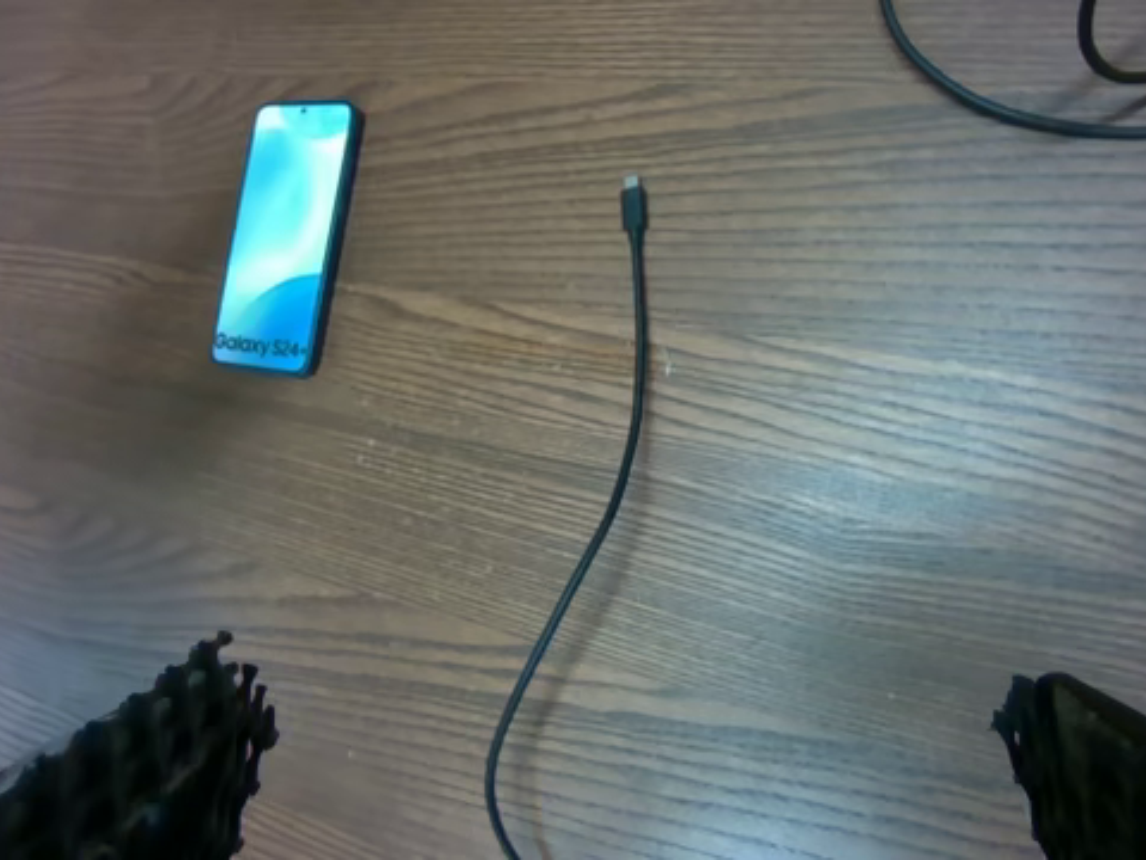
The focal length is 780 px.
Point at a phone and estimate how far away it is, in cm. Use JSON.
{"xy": [304, 146], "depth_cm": 44.4}
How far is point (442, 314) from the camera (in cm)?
41.0
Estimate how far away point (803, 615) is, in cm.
33.5
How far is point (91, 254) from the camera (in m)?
0.51
